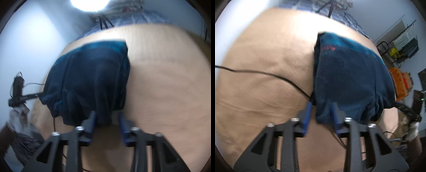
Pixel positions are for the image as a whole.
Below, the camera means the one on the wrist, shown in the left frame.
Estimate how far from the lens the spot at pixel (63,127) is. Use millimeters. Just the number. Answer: 231
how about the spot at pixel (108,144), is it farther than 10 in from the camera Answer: No
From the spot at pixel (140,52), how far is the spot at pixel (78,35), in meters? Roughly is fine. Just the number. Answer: 0.78
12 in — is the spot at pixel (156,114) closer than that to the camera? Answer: Yes
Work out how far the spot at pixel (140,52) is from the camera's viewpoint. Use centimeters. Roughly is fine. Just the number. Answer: 26
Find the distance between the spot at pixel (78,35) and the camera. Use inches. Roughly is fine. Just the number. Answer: 28
